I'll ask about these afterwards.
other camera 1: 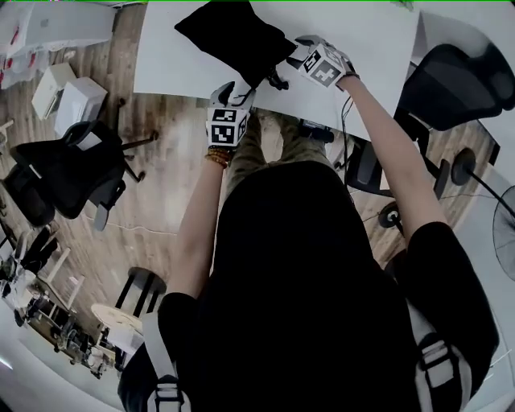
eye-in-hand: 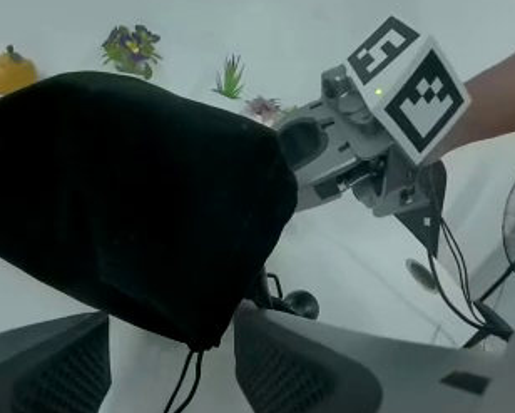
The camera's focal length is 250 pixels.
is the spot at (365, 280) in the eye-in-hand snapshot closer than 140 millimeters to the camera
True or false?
false
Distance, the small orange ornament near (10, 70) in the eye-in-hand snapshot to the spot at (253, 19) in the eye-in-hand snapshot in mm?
510
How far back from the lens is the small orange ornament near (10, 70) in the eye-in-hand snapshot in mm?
261
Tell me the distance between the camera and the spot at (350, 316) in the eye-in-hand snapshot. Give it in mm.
248
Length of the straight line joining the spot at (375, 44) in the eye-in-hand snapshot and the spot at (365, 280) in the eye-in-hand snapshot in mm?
248
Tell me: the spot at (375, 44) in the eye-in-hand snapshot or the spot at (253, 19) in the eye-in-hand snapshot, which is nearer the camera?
spot at (375, 44) in the eye-in-hand snapshot
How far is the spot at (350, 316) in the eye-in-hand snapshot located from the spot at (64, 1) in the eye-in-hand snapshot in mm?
670
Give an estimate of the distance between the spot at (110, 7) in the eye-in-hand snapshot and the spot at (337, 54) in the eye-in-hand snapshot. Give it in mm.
558
